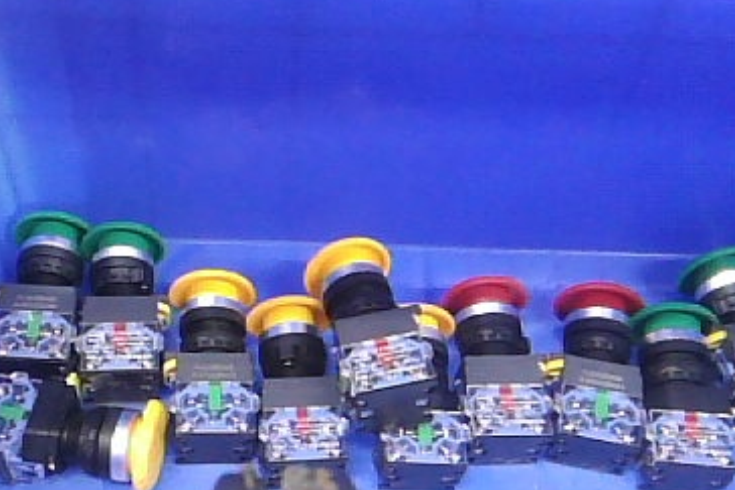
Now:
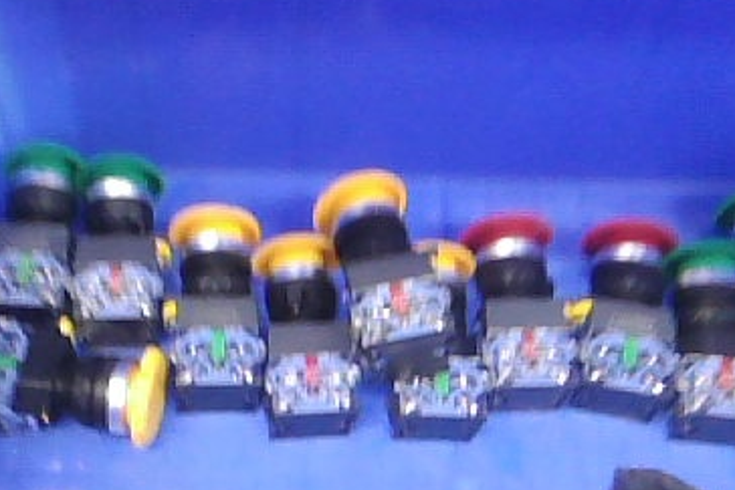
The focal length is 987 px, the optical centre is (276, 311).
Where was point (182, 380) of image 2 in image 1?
[181, 430]
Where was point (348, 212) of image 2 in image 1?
[336, 272]
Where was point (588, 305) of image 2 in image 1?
[560, 362]
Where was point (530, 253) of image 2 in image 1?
[506, 313]
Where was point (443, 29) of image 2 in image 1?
[423, 107]
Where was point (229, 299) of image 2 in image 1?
[225, 354]
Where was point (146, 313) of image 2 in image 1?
[147, 367]
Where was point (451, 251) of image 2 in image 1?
[433, 310]
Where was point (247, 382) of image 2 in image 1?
[242, 431]
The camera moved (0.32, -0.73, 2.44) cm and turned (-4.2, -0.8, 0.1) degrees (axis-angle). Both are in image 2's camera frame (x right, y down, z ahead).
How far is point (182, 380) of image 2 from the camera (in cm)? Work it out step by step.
In image 1: (181, 430)
Lens distortion: small
Without the rotation = (181, 430) rotated by (4.2, 0.8, -0.1) degrees = (196, 357)
Disparity in y = 357 - 380 = -23 px
Pixels from centre = 357 - 311 = 46 px
Depth = (focal length * move down - pixels from centre * move ahead) / disparity = (987 * (-0.73) - 46 * 2.44) / (-23) = (-720.51 - 112.24) / (-23) = -832.75 / (-23) = 36.2 cm
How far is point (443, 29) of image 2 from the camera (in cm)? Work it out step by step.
In image 1: (423, 107)
Lens distortion: small
Without the rotation = (423, 107) rotated by (4.2, 0.8, -0.1) degrees = (440, 29)
Disparity in x = 440 - 443 = -3 px, too small to triangulate
Depth by eye: about 37.9 cm
